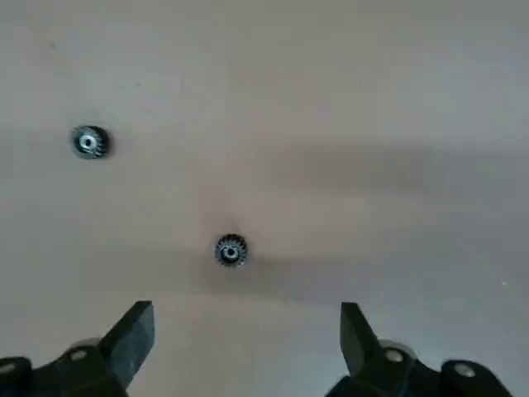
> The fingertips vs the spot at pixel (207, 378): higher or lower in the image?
higher
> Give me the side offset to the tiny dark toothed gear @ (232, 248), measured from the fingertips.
1.5cm left
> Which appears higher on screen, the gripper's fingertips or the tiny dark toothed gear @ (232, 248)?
the tiny dark toothed gear @ (232, 248)
